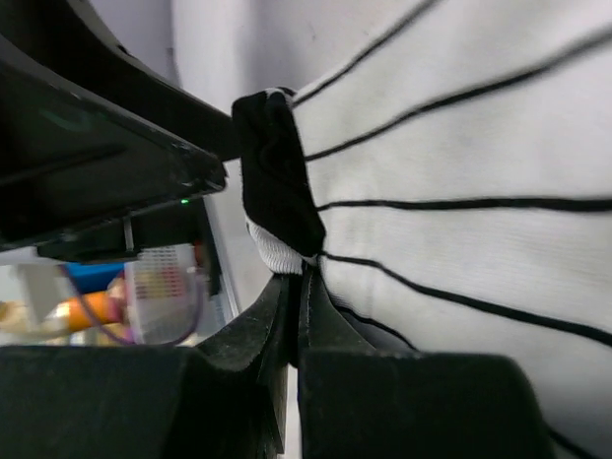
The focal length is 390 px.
the surface at column 185, row 39–the surface at column 15, row 243 distance: 34.6 cm
3D dist the surface at column 160, row 121 to the surface at column 488, row 20: 16.0 cm
the surface at column 488, row 20-the surface at column 15, row 243 closer to camera: the surface at column 488, row 20
